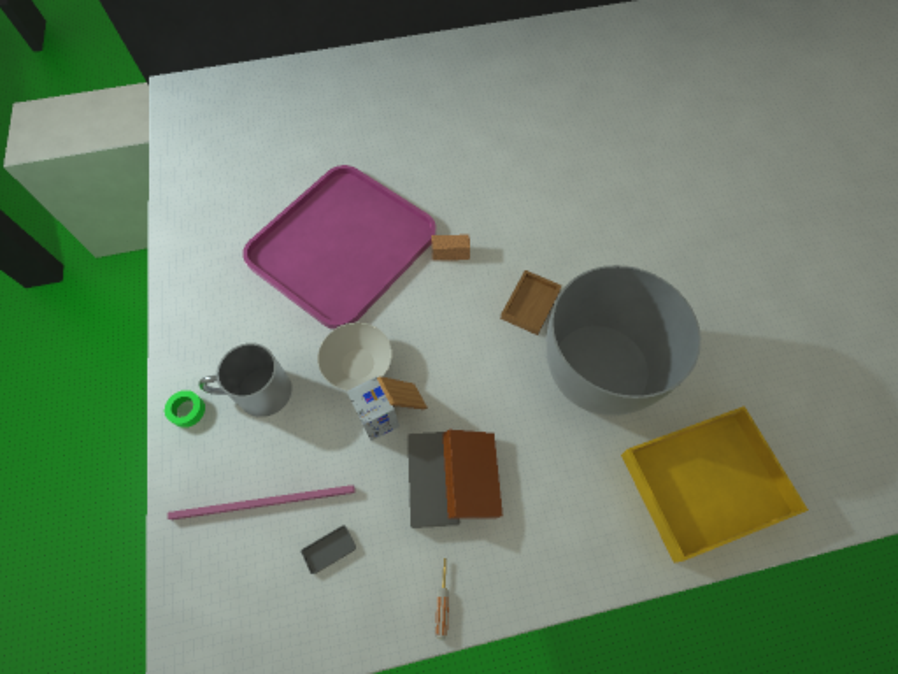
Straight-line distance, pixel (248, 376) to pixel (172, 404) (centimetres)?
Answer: 11 centimetres
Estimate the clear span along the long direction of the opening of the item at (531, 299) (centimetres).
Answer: 8 centimetres
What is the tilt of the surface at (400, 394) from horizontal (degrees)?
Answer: 61 degrees
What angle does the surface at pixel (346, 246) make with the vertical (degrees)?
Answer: 90 degrees
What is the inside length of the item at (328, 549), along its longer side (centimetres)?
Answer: 6 centimetres
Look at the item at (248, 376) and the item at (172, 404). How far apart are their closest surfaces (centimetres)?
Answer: 2 centimetres
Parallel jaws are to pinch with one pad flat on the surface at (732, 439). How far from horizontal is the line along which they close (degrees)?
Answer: 90 degrees
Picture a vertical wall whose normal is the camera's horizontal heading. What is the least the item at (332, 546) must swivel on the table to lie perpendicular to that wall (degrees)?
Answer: 60 degrees
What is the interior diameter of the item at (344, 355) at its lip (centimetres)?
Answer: 11 centimetres
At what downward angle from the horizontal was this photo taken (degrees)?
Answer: 64 degrees
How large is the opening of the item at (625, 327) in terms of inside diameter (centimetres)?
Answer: 19 centimetres
